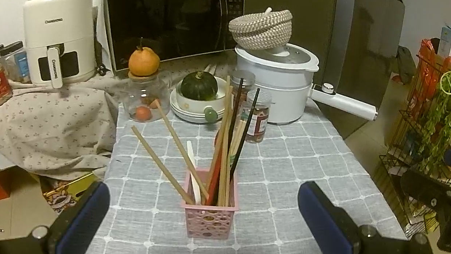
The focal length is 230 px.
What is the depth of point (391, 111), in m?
1.339
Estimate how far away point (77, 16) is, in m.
0.529
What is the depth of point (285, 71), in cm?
50.0
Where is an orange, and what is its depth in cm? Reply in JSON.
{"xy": [144, 63], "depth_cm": 52.6}
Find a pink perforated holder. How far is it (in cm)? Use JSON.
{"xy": [210, 217], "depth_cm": 29.4}
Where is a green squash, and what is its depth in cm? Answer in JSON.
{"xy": [199, 86], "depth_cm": 58.1}
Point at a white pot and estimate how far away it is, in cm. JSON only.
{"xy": [280, 93], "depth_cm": 53.4}
